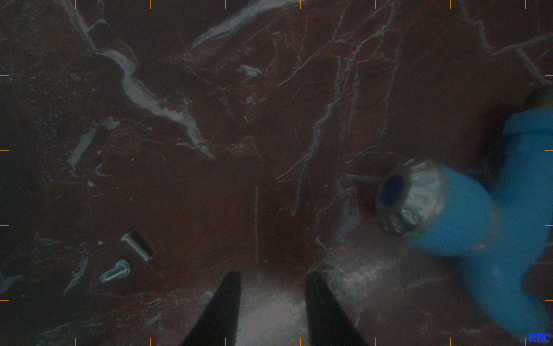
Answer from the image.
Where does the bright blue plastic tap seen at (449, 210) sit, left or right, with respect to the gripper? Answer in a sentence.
The answer is right.
